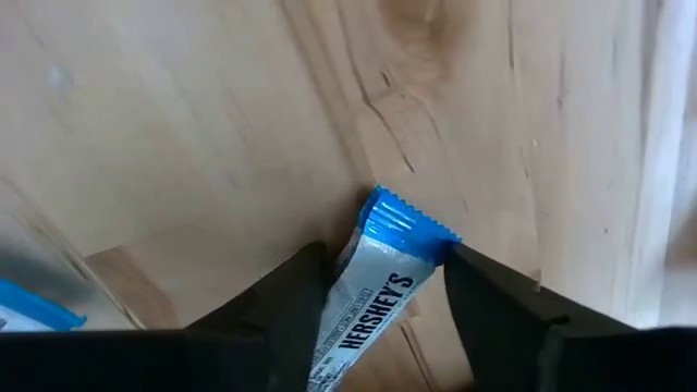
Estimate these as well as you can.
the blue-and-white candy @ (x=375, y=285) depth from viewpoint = 10 centimetres
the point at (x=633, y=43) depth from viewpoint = 9 centimetres
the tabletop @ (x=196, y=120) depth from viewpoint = 9 centimetres
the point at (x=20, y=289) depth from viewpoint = 10 centimetres
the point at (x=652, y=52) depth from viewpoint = 9 centimetres
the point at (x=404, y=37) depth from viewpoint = 8 centimetres
